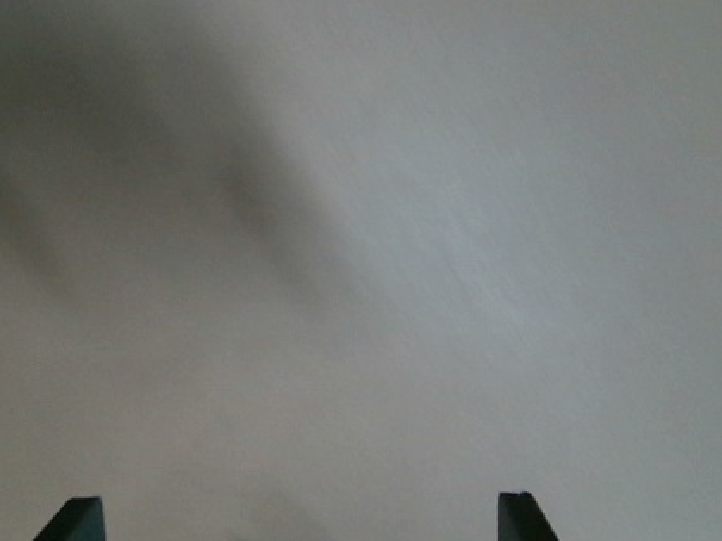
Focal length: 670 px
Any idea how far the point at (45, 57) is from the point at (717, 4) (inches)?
10.5
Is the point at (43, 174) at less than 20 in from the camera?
yes
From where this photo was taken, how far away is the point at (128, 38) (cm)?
24.7
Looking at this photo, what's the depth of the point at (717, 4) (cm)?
27.1
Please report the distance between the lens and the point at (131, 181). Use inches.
10.3
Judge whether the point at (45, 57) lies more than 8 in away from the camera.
yes
